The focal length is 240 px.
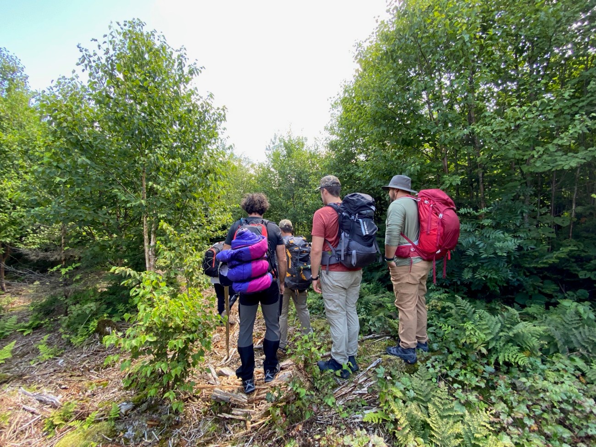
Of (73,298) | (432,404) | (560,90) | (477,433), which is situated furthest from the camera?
(73,298)

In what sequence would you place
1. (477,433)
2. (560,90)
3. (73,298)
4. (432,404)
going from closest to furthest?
(477,433) → (432,404) → (560,90) → (73,298)

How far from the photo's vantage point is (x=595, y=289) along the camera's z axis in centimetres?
394

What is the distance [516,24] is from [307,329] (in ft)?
19.2

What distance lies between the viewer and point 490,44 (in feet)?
12.9

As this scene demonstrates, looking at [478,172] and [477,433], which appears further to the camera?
[478,172]

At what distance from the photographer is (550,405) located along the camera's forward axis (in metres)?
2.19

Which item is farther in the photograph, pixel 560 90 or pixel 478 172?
pixel 478 172

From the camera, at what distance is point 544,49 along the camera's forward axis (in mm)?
3824

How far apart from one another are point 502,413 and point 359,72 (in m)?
7.41

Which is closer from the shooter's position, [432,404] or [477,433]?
[477,433]

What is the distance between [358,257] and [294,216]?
30.2ft

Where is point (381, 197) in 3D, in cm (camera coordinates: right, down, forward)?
(249, -78, 720)

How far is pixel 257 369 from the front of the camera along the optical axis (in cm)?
320

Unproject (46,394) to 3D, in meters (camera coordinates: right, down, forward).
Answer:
(-3.35, 2.28, 3.22)

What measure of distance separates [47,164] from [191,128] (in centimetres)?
254

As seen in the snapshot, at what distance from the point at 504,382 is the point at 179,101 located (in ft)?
22.1

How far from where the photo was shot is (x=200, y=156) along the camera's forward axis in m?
5.27

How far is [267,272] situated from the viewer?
2.66 m

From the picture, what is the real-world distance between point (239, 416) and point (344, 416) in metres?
1.07

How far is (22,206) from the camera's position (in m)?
7.32

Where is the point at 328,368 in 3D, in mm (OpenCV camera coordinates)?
(356, 1719, 2857)

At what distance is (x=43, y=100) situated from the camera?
162 inches
